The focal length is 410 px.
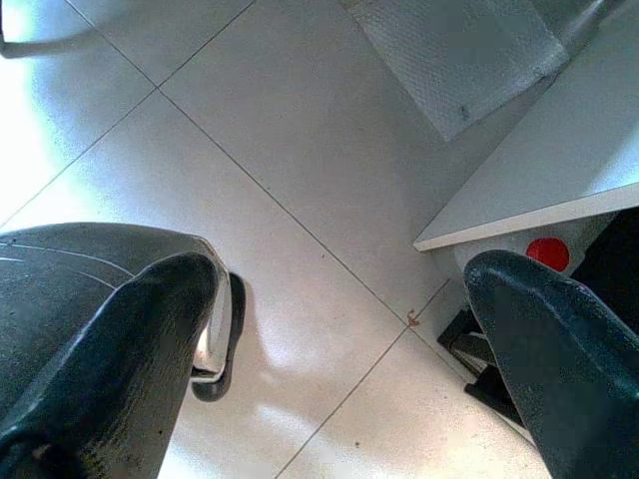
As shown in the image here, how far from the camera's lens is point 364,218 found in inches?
26.33

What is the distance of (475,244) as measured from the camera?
1.785 feet

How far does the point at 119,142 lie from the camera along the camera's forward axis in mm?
632

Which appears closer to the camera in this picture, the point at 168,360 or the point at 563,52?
the point at 168,360

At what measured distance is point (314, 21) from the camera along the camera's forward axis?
0.682m

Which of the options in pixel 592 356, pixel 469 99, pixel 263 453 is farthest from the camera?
pixel 469 99

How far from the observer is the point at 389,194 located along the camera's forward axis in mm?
675

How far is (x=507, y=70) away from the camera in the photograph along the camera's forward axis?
710 mm

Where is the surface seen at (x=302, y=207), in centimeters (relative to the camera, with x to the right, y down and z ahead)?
(-2.5, -4.4, 65.9)

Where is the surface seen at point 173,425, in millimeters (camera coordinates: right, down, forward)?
(-30, 39, 83)

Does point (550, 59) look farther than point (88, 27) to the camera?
Yes

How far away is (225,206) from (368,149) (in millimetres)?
254

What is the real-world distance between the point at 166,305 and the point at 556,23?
0.891m

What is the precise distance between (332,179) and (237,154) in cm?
16.0

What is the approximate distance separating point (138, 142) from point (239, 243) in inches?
8.84

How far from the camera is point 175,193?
0.636 meters

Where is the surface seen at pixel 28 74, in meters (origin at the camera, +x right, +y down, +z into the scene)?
(-0.446, -0.247, 0.625)

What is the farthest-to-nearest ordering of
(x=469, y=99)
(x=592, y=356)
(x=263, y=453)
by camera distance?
(x=469, y=99)
(x=263, y=453)
(x=592, y=356)

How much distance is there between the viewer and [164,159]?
638 millimetres

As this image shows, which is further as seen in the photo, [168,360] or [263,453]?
[263,453]

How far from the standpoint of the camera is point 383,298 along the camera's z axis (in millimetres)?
663

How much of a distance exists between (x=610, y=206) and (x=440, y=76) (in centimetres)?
46.0

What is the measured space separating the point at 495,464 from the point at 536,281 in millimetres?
735
